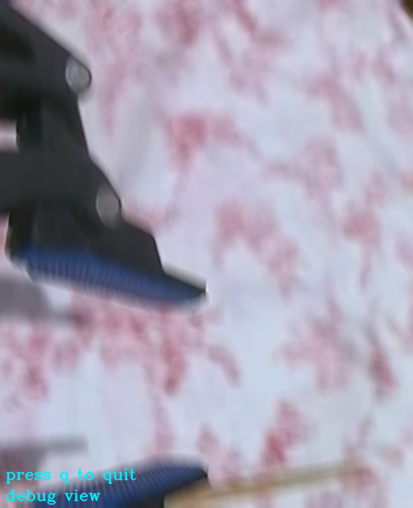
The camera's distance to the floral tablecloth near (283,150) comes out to 257 millimeters.
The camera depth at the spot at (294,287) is 250 millimeters.
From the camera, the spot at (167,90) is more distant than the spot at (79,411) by 45 millimeters.
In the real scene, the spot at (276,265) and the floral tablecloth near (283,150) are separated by 69 millimeters, point to point.
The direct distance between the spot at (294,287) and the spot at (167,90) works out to 128 millimeters.
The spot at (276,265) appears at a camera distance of 243 millimeters.
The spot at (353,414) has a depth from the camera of 269 millimeters.
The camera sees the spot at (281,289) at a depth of 243 millimeters.
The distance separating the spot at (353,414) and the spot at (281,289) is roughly 103 millimeters.
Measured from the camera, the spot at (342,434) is 260 millimeters away.
